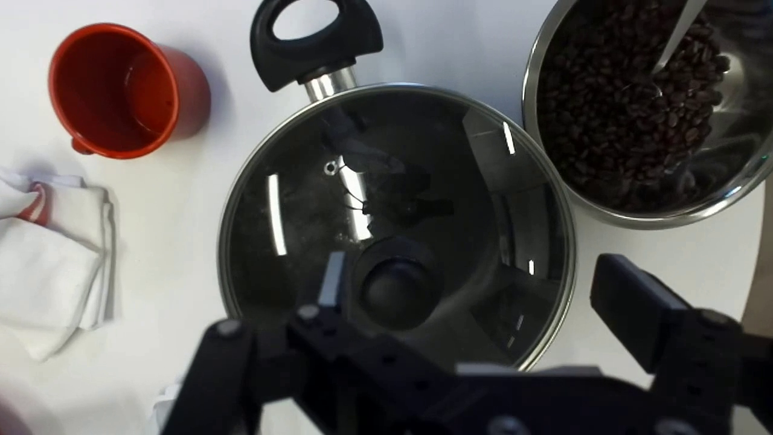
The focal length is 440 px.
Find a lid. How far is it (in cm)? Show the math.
Position in the image: (398, 151)
Edge pixels: (235, 183), (574, 258)
Apparent size = √((574 - 235)² + (258 - 183)²) = 347 px
Real size ≈ 22.7 cm
Depth = focal length · real size / apparent size = 440 · 22.7 / 347 = 28.8 cm
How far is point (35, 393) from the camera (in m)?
0.46
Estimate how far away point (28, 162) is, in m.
0.40
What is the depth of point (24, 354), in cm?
45.2
